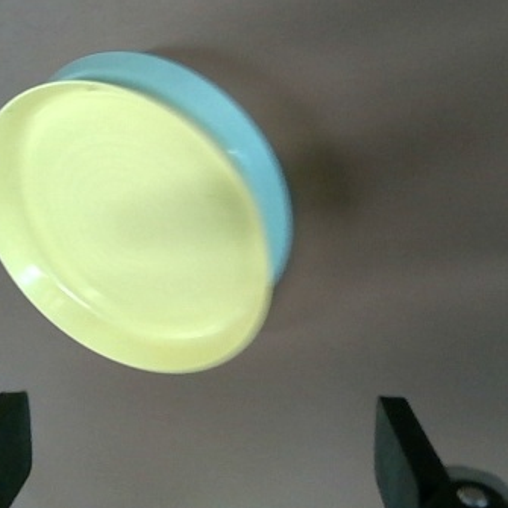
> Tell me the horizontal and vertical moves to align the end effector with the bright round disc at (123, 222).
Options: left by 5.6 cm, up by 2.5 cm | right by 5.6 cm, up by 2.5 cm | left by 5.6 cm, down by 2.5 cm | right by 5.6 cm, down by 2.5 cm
left by 5.6 cm, up by 2.5 cm
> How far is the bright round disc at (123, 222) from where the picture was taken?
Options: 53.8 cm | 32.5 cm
32.5 cm
